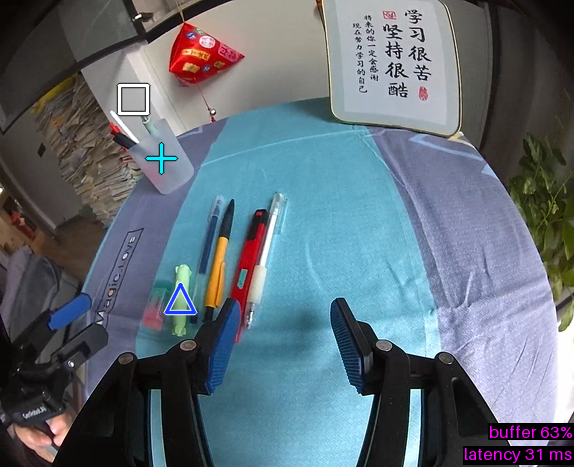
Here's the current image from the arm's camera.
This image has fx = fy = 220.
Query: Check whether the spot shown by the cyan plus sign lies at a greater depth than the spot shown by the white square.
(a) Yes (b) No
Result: b
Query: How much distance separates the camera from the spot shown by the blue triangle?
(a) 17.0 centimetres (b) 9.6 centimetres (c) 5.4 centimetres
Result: a
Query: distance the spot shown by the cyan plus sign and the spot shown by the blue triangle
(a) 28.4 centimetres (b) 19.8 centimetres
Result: b
